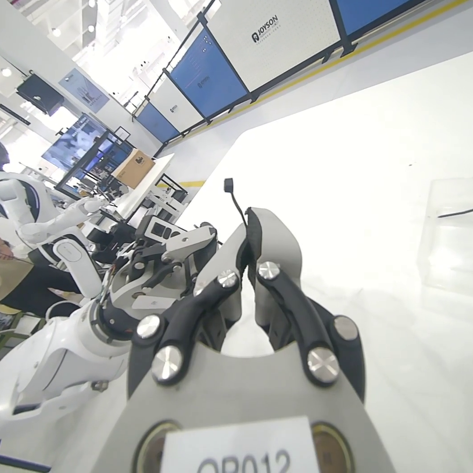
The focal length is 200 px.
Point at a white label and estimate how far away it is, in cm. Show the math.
Pixel: (280, 445)
Edges: (164, 444), (313, 444)
Span in the image = 313 − 164 = 149 px
True span ≈ 3.3 cm
Depth = focal length × true span ÷ span in the image = 200 × 3.3 ÷ 149 = 4.4 cm
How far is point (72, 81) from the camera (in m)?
3.262
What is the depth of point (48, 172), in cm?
350.1
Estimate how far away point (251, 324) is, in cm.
27.4
